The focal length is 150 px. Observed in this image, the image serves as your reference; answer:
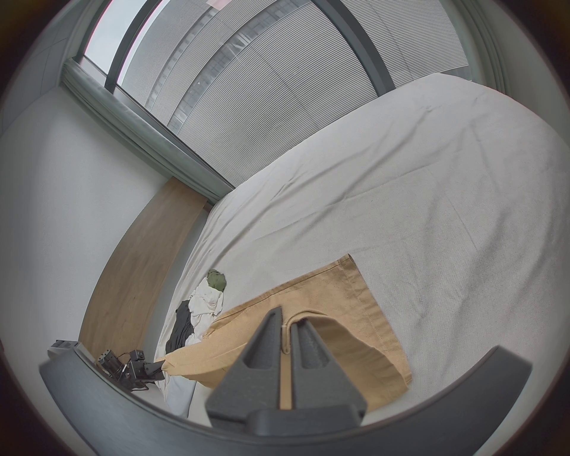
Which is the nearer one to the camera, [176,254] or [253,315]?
[253,315]

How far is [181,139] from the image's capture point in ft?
3.453

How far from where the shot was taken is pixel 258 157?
1098mm

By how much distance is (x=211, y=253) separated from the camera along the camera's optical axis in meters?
0.746

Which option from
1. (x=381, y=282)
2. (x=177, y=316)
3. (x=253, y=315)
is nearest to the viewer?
(x=381, y=282)

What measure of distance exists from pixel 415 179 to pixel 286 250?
14.01 inches

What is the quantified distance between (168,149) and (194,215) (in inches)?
22.87

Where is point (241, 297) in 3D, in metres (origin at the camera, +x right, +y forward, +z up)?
(-0.126, 0.419, -0.200)

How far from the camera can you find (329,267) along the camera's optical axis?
29.1cm

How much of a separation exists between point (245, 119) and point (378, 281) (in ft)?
3.890

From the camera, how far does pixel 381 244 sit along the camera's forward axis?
0.251 metres

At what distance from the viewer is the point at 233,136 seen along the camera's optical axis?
101.3 centimetres

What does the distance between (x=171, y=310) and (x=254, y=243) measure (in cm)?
70.5

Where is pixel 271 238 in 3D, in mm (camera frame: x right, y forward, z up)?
(-39, 480, -29)

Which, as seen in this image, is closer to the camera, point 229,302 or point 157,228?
point 229,302

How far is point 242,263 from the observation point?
0.508 meters

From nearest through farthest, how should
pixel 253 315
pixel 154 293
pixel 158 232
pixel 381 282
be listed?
pixel 381 282, pixel 253 315, pixel 154 293, pixel 158 232

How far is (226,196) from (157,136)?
2.456 feet

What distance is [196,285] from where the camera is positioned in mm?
651

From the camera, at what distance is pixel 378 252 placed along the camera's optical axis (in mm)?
246

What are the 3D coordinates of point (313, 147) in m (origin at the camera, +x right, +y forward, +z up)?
(0.143, 0.689, 0.398)

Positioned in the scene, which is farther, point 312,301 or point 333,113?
point 333,113

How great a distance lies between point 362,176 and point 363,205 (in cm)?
10.3
